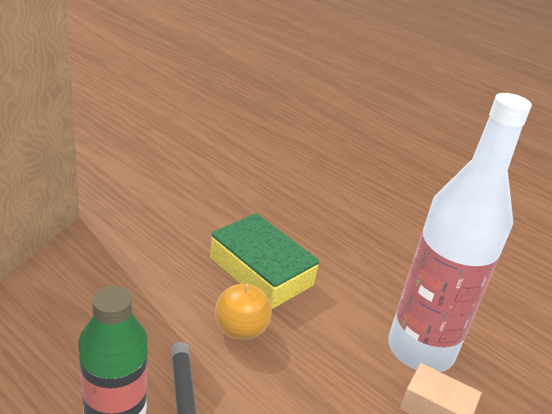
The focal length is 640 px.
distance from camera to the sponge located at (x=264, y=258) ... 0.739 m
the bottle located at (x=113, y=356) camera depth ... 0.503 m
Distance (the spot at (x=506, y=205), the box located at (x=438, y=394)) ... 0.193 m
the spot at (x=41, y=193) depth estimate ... 0.730 m
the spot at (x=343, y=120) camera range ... 1.146 m
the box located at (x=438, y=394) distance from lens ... 0.617 m
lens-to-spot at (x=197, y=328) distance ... 0.690 m
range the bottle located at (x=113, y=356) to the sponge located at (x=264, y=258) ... 0.269 m
